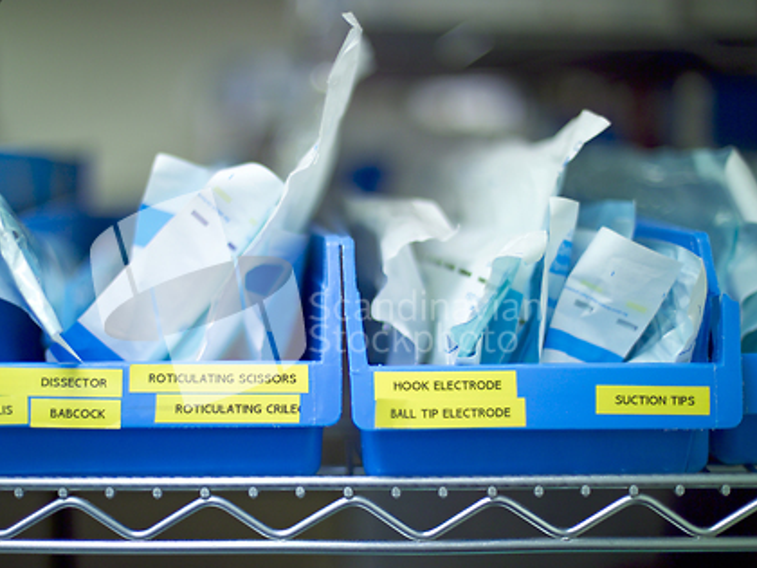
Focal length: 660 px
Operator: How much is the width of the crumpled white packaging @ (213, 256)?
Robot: 11.3 cm.
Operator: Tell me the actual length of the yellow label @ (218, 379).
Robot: 8.7 cm.
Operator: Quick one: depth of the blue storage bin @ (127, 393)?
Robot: 32.3 cm.
